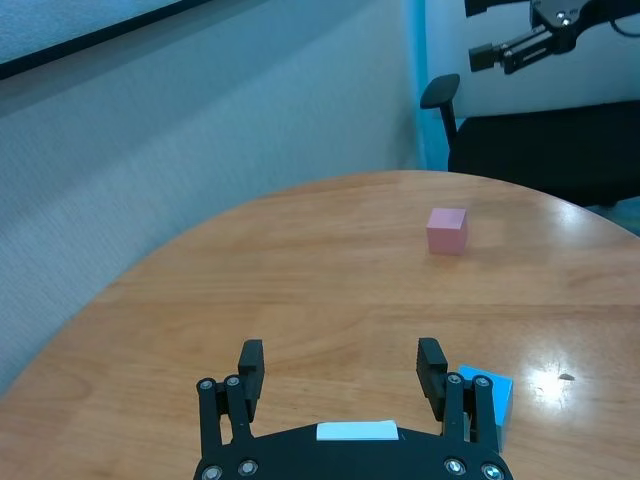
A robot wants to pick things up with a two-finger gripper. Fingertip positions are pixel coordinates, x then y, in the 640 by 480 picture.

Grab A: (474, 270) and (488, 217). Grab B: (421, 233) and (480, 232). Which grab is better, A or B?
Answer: B

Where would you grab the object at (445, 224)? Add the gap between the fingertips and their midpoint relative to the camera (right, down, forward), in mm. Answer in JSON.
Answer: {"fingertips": [[421, 236], [478, 240]], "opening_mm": 52, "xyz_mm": [124, -5, 366]}

